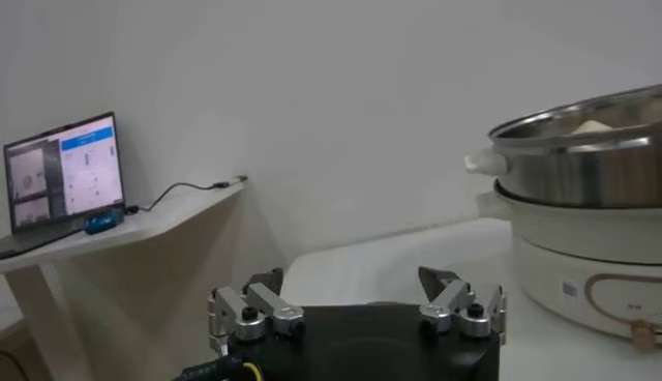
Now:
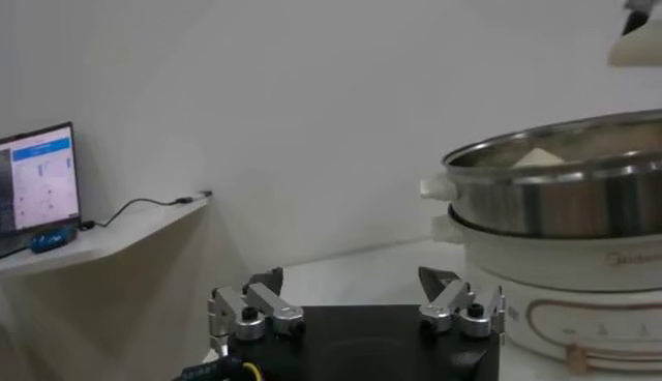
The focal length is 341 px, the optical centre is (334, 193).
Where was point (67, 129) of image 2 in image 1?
[109, 119]
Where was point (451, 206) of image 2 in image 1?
[498, 182]
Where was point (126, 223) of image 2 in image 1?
[168, 206]
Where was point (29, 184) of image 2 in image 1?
[77, 172]
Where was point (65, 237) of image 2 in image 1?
[114, 220]
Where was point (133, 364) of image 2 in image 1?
[176, 344]
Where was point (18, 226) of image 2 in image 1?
[68, 211]
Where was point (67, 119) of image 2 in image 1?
[109, 109]
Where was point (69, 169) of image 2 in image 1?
[113, 157]
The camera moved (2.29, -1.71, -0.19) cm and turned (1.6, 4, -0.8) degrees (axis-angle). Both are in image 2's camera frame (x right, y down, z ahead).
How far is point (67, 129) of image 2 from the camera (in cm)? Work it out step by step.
Same point in image 1: (109, 119)
Lens distortion: small
Corrected for the turn = (109, 119) rotated by (-1.6, -4, 0.8) degrees = (76, 122)
Disparity in x = 76 - 67 = 9 px, too small to triangulate
Estimated depth ≈ 78.3 cm
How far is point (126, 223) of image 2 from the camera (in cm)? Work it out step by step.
Same point in image 1: (168, 206)
Lens distortion: small
Corrected for the turn = (168, 206) rotated by (-1.6, -4, 0.8) degrees = (137, 214)
Disparity in x = 137 - 126 = 11 px
Pixels from centre = 137 - 334 = -197 px
Depth = (focal length * move right - pixels from centre * move ahead) / disparity = (341 * 2.29 - (-197) * (-0.19)) / 11 = (780.89 - 37.43) / 11 = 743.46 / 11 = 67.6 cm
